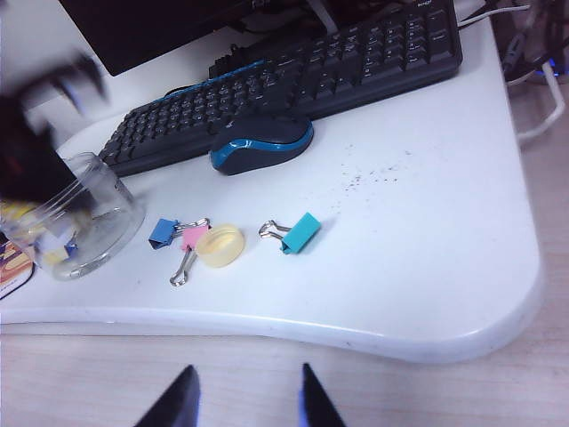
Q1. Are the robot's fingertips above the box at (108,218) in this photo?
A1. No.

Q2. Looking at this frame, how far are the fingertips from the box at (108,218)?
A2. Distance is 0.325 m.

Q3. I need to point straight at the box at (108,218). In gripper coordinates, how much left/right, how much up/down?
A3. Move the gripper 0.165 m left and 0.120 m down.

